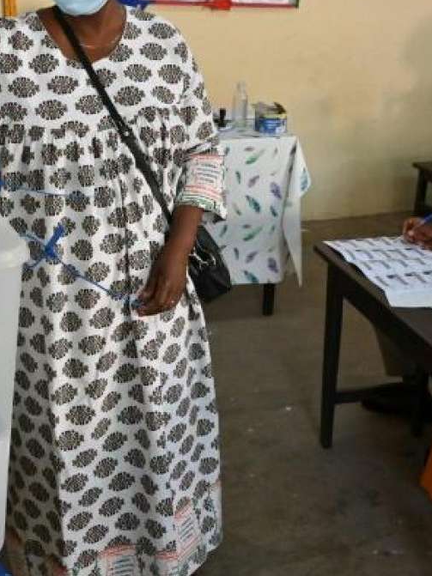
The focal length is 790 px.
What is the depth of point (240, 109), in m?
3.779
